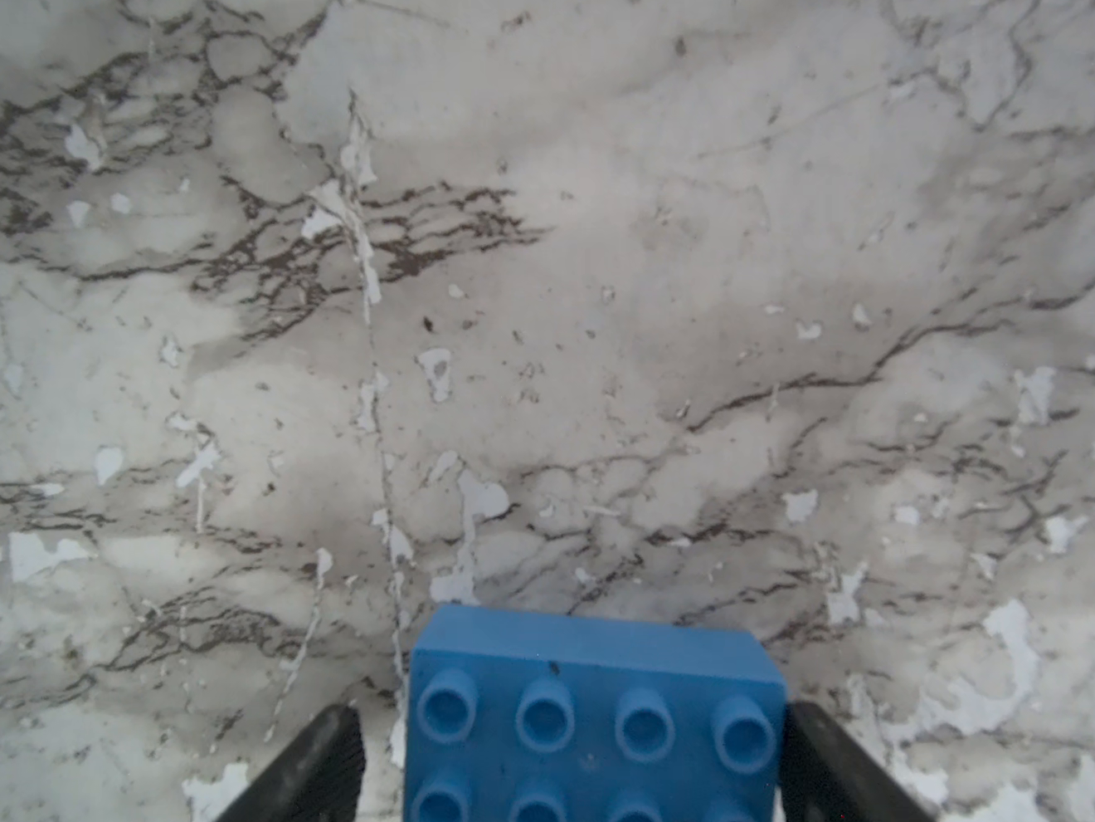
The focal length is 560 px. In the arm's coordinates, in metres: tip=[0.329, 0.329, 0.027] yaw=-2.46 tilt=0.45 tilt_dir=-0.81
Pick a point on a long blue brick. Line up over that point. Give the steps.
Long blue brick: at (596, 759)
Where the gripper would land: (558, 744)
Gap right in the picture ≈ 0.006 m
Gap up in the picture ≈ -0.001 m
Picture right, in the arm's axes = (cos(yaw), sin(yaw)) = (cos(-2.46), sin(-2.46)) = (-0.777, -0.630)
Picture up, in the arm's axes = (-sin(yaw), cos(yaw)) = (0.630, -0.777)
Move = gap right × picture right + gap up × picture up = 0.006 × (-0.777, -0.630) + (-0.001) × (0.630, -0.777) = (-0.005, -0.003) m
Target = tip + move = (0.329, 0.329) + (-0.005, -0.003) = (0.324, 0.326) m
Distance to move = √((-0.005)² + (-0.003)²) = 0.006 m
Already lined up (within 0.02 m)? 0.006 < 0.02, so yes
